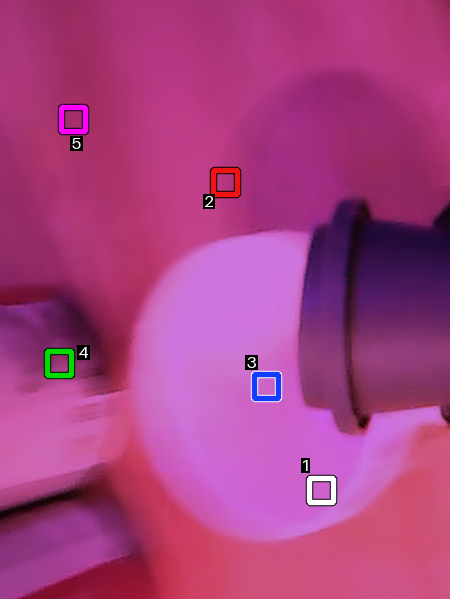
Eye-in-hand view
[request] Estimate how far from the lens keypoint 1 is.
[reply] Around 23.6 centimeters.
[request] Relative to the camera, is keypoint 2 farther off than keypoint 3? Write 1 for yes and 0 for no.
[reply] 1
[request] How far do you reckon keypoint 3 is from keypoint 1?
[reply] Around 4.7 centimeters.
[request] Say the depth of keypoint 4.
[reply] Around 34.9 centimeters.
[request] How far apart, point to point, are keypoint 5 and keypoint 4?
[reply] Around 11.2 centimeters.
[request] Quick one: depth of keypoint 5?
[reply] Around 38.1 centimeters.
